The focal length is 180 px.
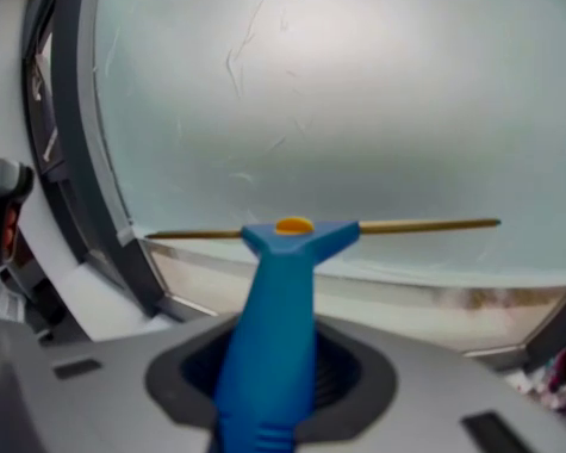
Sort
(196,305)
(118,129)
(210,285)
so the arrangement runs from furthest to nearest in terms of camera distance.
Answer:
(210,285)
(196,305)
(118,129)

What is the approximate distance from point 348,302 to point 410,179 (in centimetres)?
65.0

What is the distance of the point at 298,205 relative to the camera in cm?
30.8

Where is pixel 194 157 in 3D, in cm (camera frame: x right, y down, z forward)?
(-17.4, -13.7, 31.9)

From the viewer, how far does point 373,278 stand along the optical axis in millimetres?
333

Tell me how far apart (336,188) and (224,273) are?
75.2 centimetres

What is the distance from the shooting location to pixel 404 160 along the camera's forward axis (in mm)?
227

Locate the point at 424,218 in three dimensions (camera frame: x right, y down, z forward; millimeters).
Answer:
(233, -12, 255)

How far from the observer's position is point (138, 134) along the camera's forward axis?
0.324m

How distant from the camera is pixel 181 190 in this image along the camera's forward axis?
367 millimetres

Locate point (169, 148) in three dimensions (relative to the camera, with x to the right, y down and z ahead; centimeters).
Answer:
(-24.0, -16.8, 32.3)

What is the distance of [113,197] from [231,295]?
0.602 meters

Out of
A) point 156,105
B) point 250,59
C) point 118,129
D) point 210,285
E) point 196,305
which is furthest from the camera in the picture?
point 210,285

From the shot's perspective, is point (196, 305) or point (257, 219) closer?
point (257, 219)

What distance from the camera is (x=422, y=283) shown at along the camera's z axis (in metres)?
0.306

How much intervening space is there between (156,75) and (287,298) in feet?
1.491

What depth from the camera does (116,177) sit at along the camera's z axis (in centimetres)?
42.5

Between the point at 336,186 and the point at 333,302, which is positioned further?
the point at 333,302

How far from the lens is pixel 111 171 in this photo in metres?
0.411

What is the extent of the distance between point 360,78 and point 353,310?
0.780 metres

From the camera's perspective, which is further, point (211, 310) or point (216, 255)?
point (211, 310)

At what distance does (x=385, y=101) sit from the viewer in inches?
7.78

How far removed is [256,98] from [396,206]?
0.275 m
